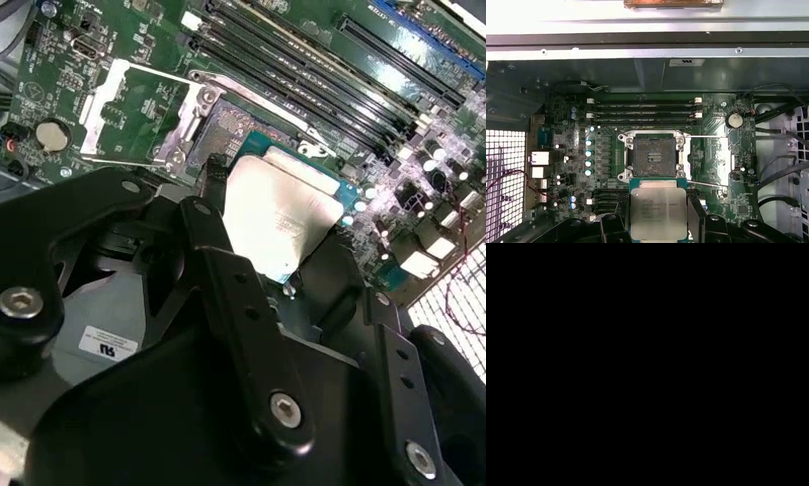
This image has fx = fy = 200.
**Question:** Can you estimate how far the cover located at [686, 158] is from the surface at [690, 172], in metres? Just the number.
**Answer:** 0.020

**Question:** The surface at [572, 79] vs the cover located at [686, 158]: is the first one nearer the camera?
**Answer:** yes

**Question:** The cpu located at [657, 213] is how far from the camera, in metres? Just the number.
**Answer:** 0.150

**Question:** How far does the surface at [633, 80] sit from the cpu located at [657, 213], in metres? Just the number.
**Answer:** 0.143

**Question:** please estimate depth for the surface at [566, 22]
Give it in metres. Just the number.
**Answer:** 0.312

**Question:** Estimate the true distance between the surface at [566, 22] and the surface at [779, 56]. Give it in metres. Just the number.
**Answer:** 0.299

